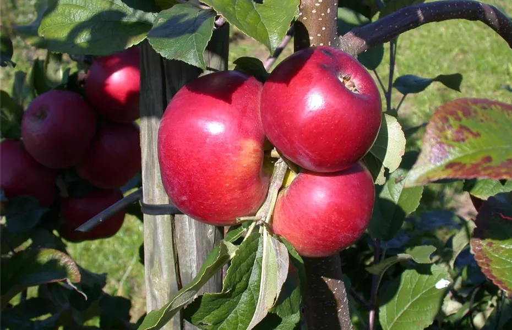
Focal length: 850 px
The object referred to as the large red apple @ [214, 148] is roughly 8.0 centimetres long.
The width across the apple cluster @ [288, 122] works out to 11.1 centimetres.
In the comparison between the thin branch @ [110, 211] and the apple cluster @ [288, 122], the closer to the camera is the apple cluster.
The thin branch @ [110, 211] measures 0.6 centimetres across.
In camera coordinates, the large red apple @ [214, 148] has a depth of 44.5 centimetres.
